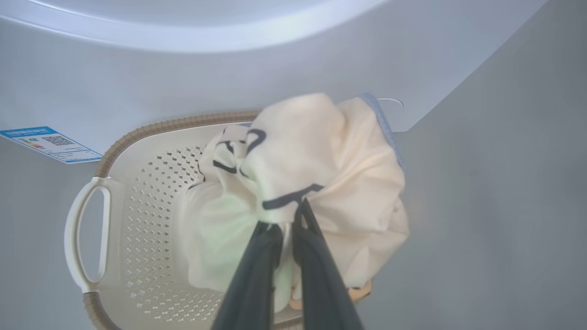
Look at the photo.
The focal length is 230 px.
Find the difference in distance from the camera, the surface at column 150, row 139 versus the washing machine at column 183, row 68. (Unit: m) Digits only.
=> 0.056
does the camera sit more than 0.9 m from the surface at column 416, row 129
=> No.
Which of these is closer to the viewer: the surface at column 305, row 20 or the blue label sticker at column 51, row 144?
=> surface at column 305, row 20
Find out if the surface at column 152, row 193 is farther than 0.2 m from the camera
=> Yes.
The surface at column 415, row 268: less than 0.56 m from camera?
=> Yes.
Of the surface at column 135, row 241 and the surface at column 91, row 309, which one is farther from the camera?
=> surface at column 135, row 241
